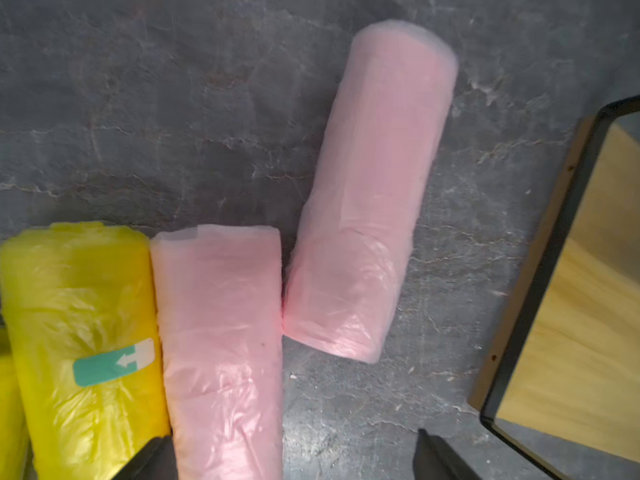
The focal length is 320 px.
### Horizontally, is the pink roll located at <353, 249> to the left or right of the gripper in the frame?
Right.

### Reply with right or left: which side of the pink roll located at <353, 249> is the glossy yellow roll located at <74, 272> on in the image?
Left.

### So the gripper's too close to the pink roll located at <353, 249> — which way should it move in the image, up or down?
Down.

